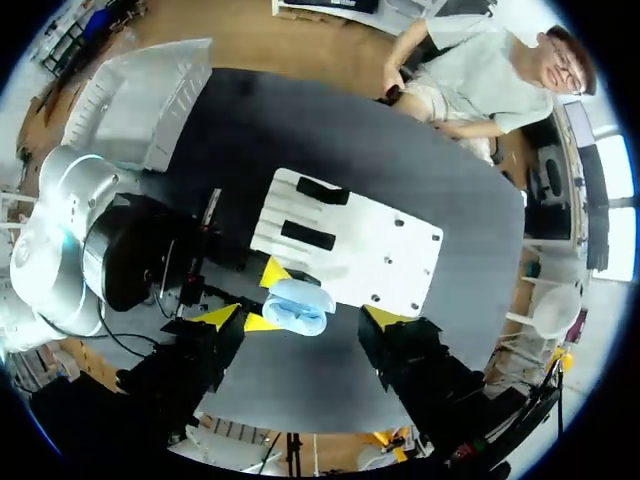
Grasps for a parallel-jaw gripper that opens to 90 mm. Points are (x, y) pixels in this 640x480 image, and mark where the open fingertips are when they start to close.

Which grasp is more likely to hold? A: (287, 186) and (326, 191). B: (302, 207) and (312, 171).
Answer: B

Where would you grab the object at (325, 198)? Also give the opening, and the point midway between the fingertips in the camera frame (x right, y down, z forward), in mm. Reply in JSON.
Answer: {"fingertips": [[317, 206], [325, 181]], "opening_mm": 37, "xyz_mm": [18, -54, 288]}

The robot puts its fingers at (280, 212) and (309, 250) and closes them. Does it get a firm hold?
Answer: No

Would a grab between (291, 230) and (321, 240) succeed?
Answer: No

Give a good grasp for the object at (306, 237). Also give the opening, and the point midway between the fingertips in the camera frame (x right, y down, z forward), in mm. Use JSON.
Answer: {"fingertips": [[301, 250], [311, 220]], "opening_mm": 42, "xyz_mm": [-3, 3, 287]}

